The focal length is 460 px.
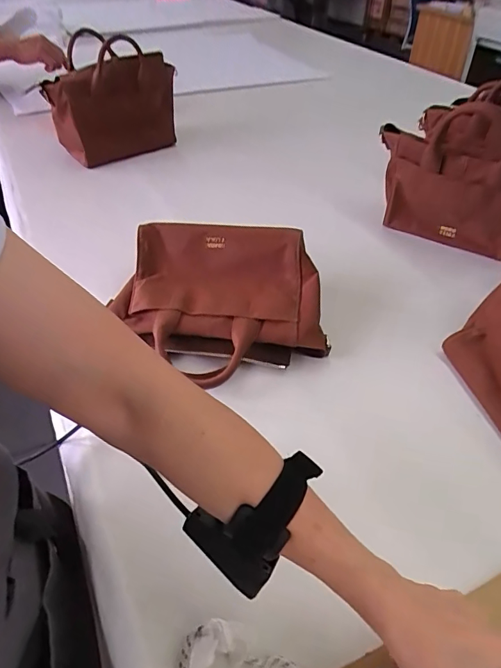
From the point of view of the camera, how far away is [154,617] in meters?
0.382

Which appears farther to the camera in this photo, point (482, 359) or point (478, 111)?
point (478, 111)

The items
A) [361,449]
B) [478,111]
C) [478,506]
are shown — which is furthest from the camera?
[478,111]

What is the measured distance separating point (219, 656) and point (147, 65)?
107.7 cm

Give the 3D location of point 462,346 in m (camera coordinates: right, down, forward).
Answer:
(0.282, 0.017, 0.606)

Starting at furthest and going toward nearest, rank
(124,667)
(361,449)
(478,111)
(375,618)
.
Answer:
(478,111) > (361,449) > (124,667) > (375,618)

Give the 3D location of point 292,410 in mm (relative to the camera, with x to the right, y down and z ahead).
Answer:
(51, 93, 556)

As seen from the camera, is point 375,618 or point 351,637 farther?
point 351,637

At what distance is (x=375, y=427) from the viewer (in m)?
0.538

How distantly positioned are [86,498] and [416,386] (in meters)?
0.410

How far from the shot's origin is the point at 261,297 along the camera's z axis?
1.997 feet

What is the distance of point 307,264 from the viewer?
621mm

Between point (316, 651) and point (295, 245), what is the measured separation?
0.453 meters

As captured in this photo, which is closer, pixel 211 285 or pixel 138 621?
pixel 138 621

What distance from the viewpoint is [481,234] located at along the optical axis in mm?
805

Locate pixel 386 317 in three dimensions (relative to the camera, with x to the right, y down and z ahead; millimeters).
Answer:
(208, -26, 701)

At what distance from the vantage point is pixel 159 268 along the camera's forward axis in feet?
2.167

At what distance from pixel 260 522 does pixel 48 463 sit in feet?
1.417

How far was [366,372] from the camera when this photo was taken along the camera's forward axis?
1.961ft

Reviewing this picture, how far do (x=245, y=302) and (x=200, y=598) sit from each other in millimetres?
348

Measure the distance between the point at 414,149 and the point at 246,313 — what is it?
1.667ft

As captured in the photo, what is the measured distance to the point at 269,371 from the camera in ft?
1.924

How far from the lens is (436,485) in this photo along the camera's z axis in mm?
477
